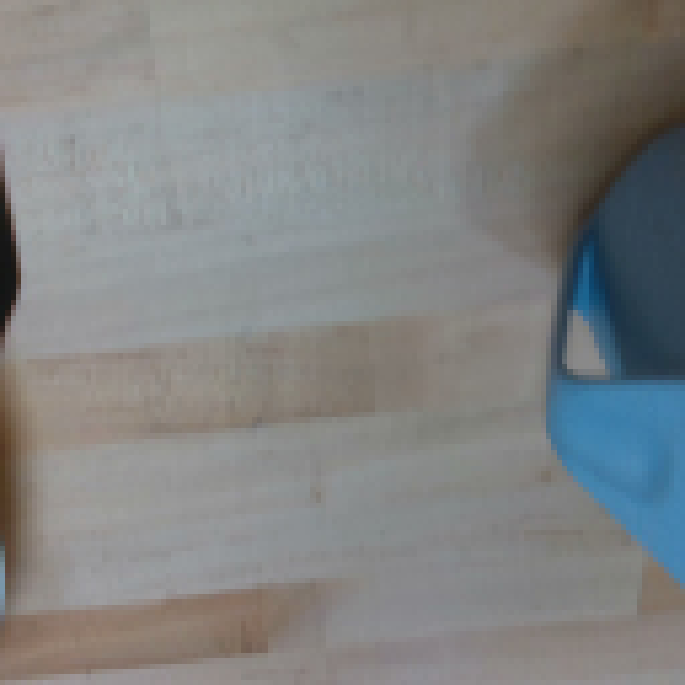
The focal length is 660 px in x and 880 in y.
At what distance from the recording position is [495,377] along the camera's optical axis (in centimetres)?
28.3

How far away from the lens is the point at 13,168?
0.238 meters

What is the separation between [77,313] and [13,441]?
0.198 feet

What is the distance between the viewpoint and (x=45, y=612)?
32.9 cm

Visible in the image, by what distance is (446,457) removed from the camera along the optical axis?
30.0 cm

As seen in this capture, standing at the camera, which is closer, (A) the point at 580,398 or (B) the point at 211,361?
(A) the point at 580,398

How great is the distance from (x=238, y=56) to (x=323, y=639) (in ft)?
0.737

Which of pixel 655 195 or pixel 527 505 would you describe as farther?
pixel 527 505

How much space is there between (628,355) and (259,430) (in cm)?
15.0

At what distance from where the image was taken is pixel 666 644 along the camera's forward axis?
35.7 centimetres

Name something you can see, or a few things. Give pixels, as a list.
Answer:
- blue cup (634, 377)

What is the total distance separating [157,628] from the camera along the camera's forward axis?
0.336 m

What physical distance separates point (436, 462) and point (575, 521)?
0.246 ft

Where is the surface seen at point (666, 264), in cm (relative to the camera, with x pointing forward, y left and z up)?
(21.3, -10.3, 1.8)

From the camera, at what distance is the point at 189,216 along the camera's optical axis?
0.248 m

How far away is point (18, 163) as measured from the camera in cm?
23.7

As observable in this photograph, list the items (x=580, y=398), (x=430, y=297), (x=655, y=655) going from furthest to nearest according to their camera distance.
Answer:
(x=655, y=655) > (x=430, y=297) > (x=580, y=398)

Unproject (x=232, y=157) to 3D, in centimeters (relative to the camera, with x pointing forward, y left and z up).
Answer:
(24.0, 4.0, 5.0)
